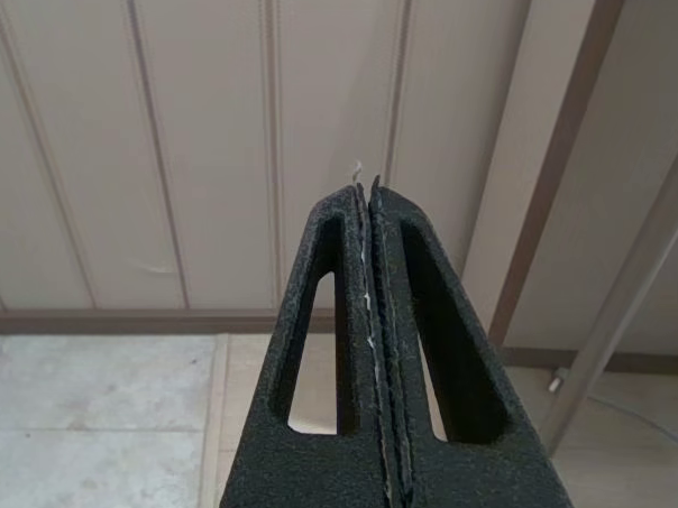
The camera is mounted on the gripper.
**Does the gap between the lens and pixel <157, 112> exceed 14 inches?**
Yep.

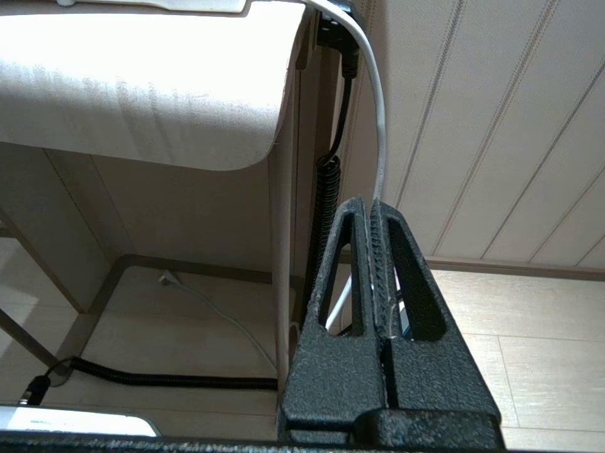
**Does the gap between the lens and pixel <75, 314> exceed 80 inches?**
Nope.

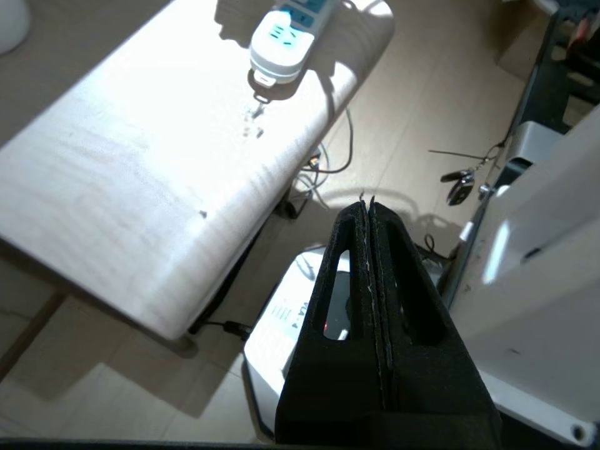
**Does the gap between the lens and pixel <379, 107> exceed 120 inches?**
Nope.

